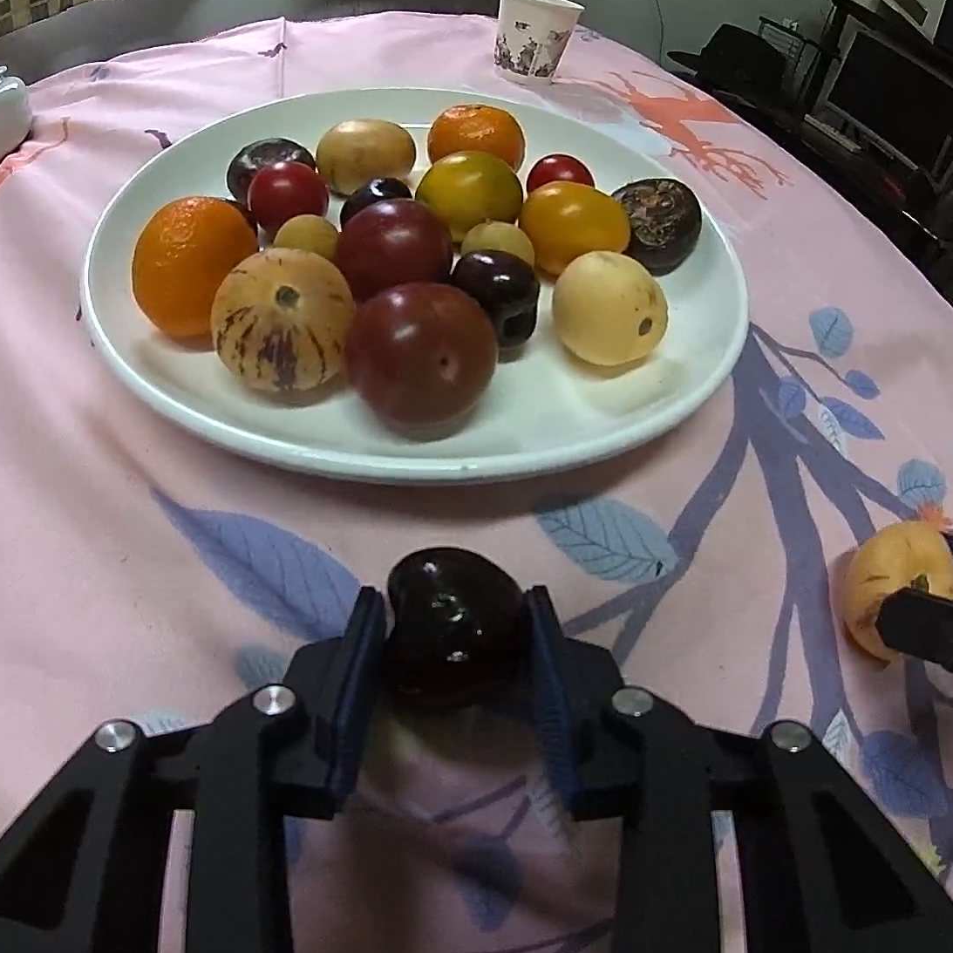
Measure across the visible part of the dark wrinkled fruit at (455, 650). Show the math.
True size ≈ 3.4 cm
Edges: (452, 708), (462, 549)
Size in pixels = √((462 - 452)² + (708 - 549)²) = 159 px
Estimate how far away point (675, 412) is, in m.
0.131
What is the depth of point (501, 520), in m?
0.146
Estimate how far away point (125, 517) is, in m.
0.131
